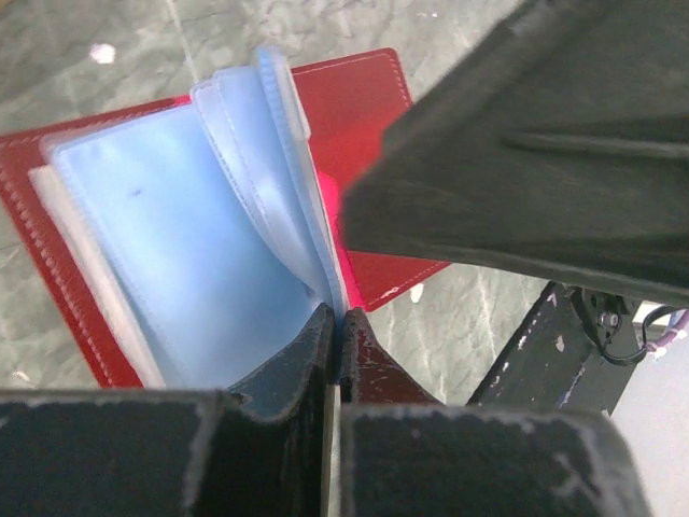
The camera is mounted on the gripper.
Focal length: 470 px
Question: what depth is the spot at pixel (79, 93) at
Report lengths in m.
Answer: Approx. 0.148 m

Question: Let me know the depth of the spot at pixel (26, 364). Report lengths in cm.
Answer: Approx. 14.1 cm

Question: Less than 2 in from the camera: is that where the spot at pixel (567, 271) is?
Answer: No

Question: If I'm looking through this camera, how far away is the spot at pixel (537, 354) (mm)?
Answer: Approx. 287 mm

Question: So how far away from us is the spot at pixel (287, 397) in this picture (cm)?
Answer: Approx. 7.8 cm

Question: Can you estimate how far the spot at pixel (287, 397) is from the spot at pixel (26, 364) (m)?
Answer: Approx. 0.106 m

